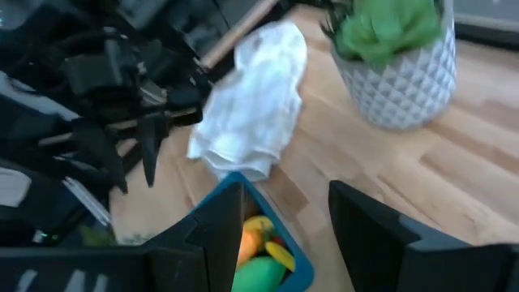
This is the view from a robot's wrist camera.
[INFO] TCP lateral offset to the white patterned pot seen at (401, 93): 14.5 centimeters right.
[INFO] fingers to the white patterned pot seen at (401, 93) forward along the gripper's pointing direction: 20.6 centimeters.
